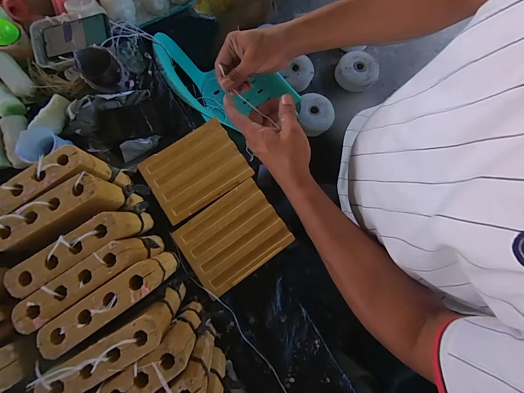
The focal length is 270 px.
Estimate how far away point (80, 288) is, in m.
0.377
